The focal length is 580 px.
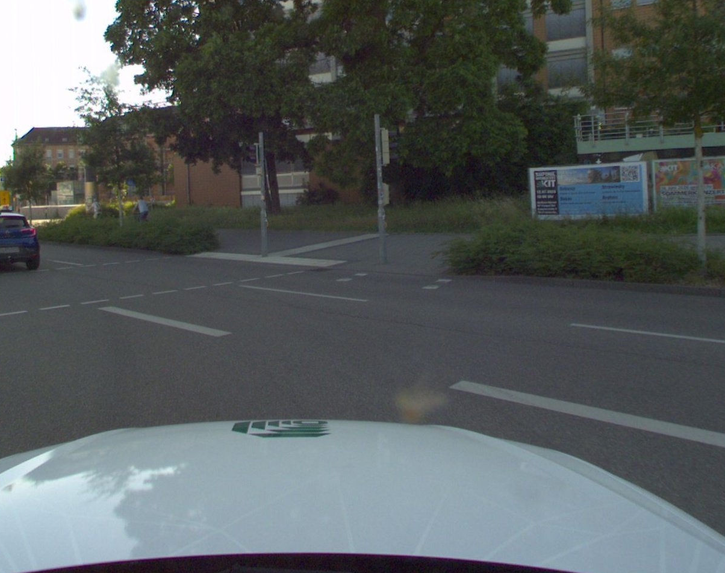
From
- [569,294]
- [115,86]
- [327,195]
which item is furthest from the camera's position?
[327,195]

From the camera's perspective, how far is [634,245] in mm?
10146

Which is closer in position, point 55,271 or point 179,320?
point 179,320

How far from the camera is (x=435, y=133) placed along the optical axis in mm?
22875

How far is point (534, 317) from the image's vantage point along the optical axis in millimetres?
8113

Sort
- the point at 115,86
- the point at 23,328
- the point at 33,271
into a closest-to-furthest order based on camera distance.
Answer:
the point at 23,328
the point at 33,271
the point at 115,86

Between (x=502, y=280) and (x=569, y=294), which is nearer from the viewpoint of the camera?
(x=569, y=294)

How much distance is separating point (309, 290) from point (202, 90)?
13545 millimetres

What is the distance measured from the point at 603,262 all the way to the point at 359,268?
5.01 metres

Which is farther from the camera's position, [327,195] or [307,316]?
[327,195]

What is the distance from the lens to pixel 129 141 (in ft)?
71.0

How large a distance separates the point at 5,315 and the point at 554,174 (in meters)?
17.1

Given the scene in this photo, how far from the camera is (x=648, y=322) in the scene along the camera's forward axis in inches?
303

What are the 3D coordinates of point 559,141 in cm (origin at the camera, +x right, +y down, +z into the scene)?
(877, -666, 2781)

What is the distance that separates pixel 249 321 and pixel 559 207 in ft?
49.2

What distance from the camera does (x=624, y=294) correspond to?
9783 millimetres

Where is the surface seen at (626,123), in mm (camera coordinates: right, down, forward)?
(4501, -2860, 10736)

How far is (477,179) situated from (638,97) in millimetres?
18267

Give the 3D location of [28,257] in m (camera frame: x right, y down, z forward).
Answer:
(-8.35, -0.65, 13.49)

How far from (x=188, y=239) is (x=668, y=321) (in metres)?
13.9

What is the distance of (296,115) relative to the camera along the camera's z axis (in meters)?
21.8

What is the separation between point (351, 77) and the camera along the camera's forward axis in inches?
890

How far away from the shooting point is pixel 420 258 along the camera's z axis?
1462cm
